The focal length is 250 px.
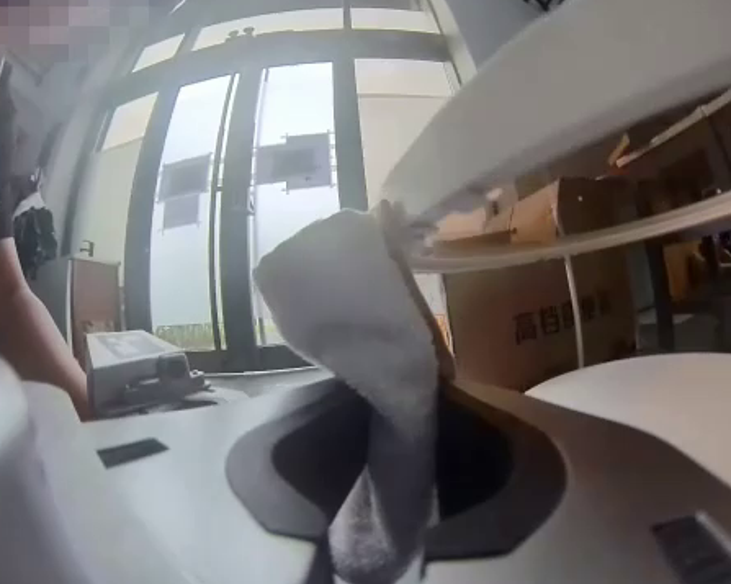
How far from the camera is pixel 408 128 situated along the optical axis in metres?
1.628

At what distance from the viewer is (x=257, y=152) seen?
5.039ft

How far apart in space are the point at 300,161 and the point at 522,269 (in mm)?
1579

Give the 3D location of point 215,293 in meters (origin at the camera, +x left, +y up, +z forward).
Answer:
(0.968, -0.032, 1.504)

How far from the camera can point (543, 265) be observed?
21.38 inches

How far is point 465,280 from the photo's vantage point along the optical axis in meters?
0.527

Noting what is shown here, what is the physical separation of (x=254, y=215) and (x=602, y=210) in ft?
6.007

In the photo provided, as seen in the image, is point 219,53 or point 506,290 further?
point 219,53

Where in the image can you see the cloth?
(363, 327)

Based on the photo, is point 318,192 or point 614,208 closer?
point 614,208

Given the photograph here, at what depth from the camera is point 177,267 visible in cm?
151.9

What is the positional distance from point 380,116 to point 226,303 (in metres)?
1.739

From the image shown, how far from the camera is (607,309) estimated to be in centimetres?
55.0

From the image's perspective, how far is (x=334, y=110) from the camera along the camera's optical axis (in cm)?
154.1

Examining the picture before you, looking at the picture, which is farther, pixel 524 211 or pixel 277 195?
pixel 277 195

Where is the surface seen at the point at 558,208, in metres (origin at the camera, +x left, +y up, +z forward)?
(-0.566, 0.232, 0.566)

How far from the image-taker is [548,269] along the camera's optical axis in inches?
21.37

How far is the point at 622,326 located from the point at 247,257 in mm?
1861
